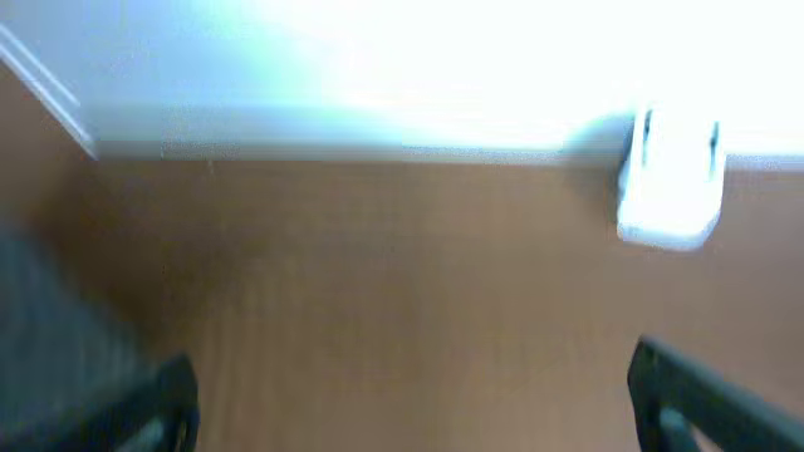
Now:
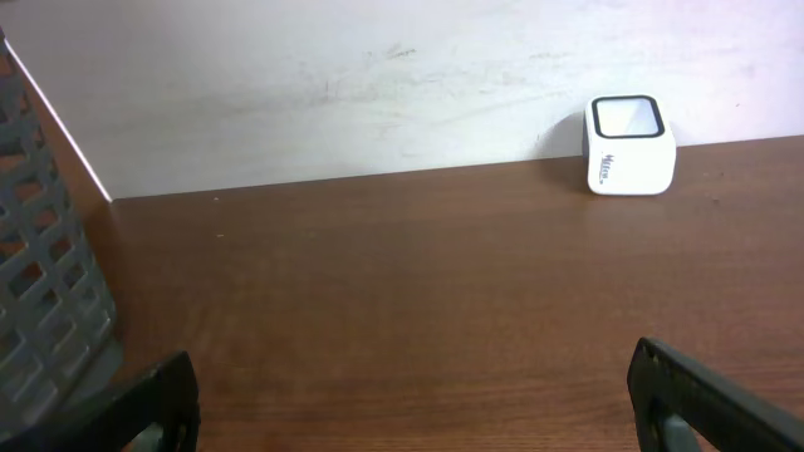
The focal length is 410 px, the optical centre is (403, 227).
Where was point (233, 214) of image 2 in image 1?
[236, 202]
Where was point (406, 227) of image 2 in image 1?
[423, 253]
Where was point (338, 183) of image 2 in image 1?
[349, 166]
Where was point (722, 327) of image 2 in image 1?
hidden
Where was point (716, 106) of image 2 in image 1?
[784, 121]
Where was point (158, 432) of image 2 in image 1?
on the gripper
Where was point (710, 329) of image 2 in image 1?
hidden
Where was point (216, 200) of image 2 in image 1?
[216, 174]
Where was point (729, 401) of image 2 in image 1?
on the gripper
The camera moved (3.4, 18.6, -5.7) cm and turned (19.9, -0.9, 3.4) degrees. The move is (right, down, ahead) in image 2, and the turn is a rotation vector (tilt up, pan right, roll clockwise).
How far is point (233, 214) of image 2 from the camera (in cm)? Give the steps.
In image 1: (236, 202)
Lens distortion: small
Without the rotation = (236, 202) rotated by (-19.9, 0.9, -3.4) degrees = (239, 358)
Disparity in y = 358 - 214 = 144 px
Pixels from centre = 358 - 227 = 131 px
Depth = (focal length * move down - pixels from centre * move ahead) / disparity = (410 * 18.6 - 131 * (-5.7)) / 144 = (7626 - (-746.7)) / 144 = 8372.7 / 144 = 58.1 cm
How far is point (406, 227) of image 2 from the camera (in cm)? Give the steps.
In image 1: (423, 253)
Lens distortion: small
Without the rotation = (423, 253) rotated by (-19.9, 0.9, -3.4) degrees = (438, 404)
Disparity in y = 404 - 227 = 177 px
Pixels from centre = 404 - 227 = 177 px
Depth = (focal length * move down - pixels from centre * move ahead) / disparity = (410 * 18.6 - 177 * (-5.7)) / 177 = (7626 - (-1008.9)) / 177 = 8634.9 / 177 = 48.8 cm
